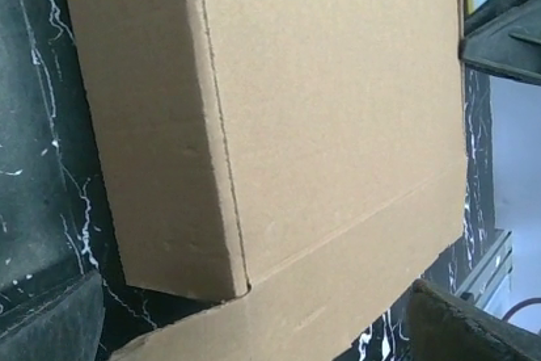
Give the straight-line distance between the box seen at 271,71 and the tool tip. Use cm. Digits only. 7.9
